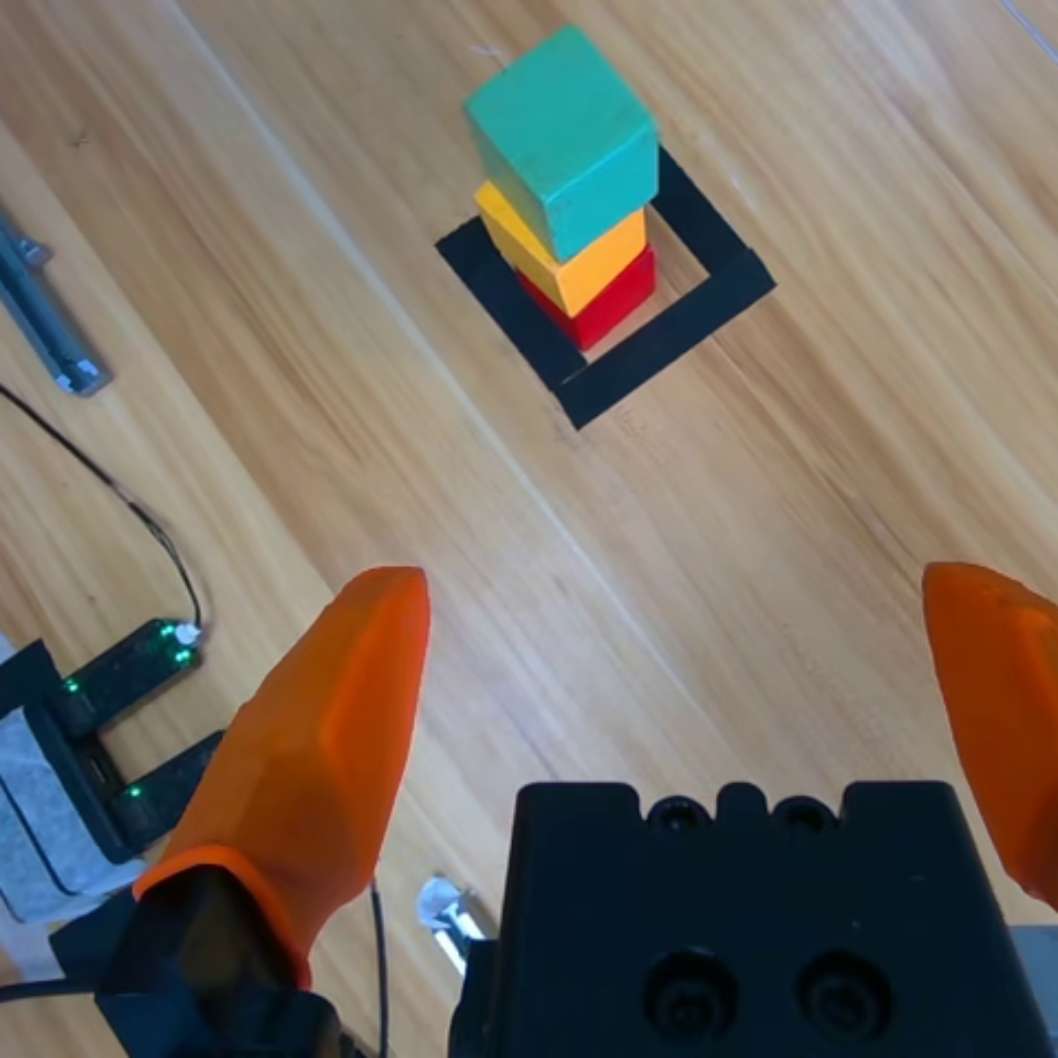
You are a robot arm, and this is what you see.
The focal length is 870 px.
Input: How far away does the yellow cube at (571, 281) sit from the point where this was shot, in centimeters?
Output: 29.2 centimeters.
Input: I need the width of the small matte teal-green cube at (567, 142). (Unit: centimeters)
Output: 4.7 centimeters.
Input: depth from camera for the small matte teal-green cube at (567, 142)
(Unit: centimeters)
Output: 23.8 centimeters.
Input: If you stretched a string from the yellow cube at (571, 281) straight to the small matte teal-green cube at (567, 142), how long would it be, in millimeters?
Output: 58 millimeters.
